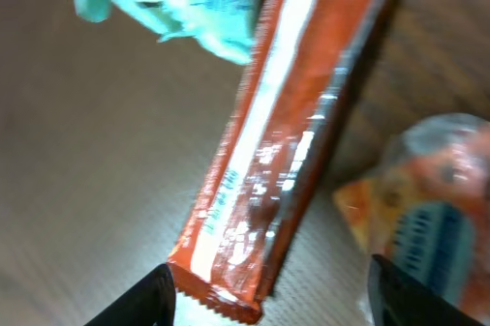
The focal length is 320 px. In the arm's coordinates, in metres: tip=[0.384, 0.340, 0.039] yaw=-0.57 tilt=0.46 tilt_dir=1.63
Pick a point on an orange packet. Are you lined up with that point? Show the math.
Orange packet: at (229, 252)
Where the gripper would land: (286, 254)
Offset right in the picture ≈ -0.021 m
Offset up in the picture ≈ 0.002 m
Picture right, in the arm's axes = (cos(yaw), sin(yaw)) = (cos(-0.57), sin(-0.57)) = (0.842, -0.540)
Picture up, in the arm's axes = (-sin(yaw), cos(yaw)) = (0.540, 0.842)
Move = offset right × picture right + offset up × picture up = -0.021 × (0.842, -0.540) + 0.002 × (0.540, 0.842) = (-0.017, 0.013) m
New position = tip + move = (0.384, 0.340) + (-0.017, 0.013) = (0.367, 0.353) m
Distance to move = √((-0.017)² + 0.013²) = 0.021 m
Lined up (within 0.02 m)? 0.021 ≥ 0.02, so no
